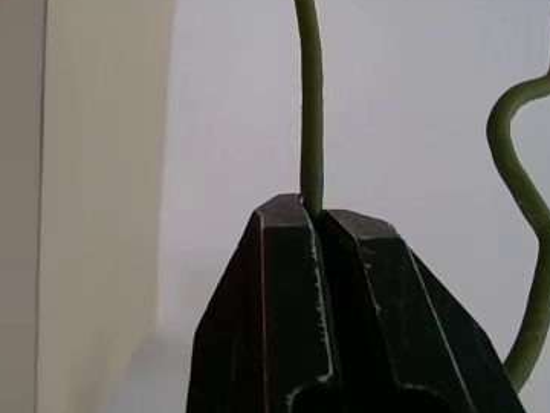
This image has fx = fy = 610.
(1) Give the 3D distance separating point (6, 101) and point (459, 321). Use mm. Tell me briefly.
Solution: Looks like 299 millimetres.
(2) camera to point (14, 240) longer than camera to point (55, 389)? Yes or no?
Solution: no
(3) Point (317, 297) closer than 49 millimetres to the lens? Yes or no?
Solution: no
